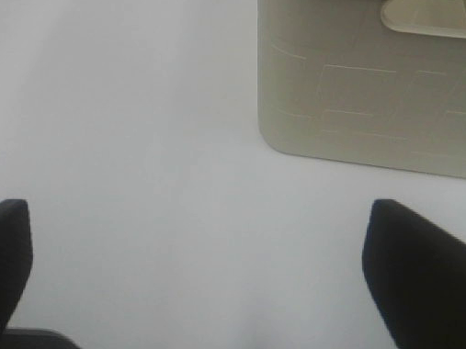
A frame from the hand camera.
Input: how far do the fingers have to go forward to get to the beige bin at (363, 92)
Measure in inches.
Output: 7.7 in
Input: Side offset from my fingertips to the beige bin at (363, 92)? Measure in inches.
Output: 4.6 in right
